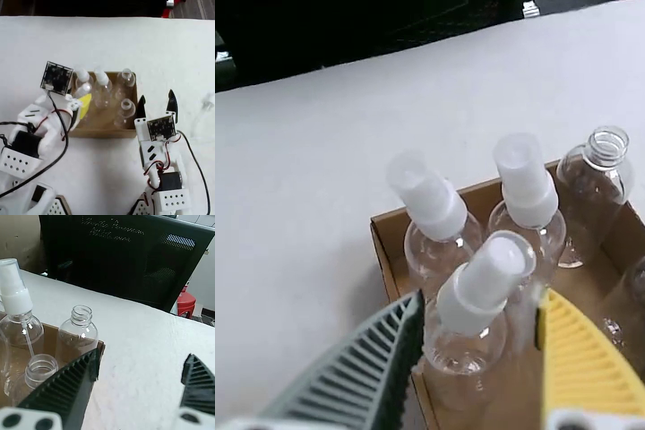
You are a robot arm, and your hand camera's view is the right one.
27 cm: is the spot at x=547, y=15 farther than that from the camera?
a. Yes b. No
a. Yes
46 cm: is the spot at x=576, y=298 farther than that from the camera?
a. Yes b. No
b. No
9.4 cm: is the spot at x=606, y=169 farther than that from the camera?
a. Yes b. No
a. Yes
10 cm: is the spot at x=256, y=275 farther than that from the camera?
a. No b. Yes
b. Yes
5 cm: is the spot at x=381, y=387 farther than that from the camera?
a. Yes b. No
a. Yes
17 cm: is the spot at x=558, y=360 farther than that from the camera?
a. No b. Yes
a. No
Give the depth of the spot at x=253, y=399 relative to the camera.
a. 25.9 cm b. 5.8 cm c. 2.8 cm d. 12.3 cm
a. 25.9 cm
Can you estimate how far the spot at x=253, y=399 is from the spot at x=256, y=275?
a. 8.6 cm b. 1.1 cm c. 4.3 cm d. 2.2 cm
a. 8.6 cm
